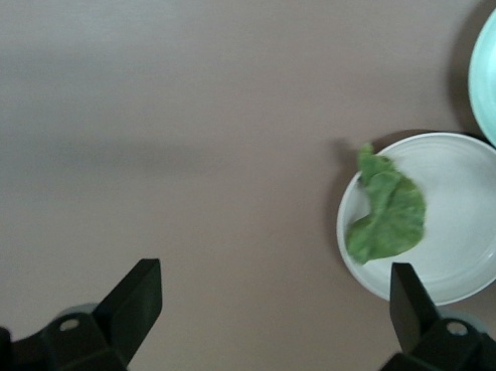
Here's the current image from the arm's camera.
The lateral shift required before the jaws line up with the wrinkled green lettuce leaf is 11.0 centimeters right.
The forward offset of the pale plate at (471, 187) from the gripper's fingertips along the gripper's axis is 25.5 centimeters.
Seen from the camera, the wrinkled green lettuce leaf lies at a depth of 42.3 centimeters.
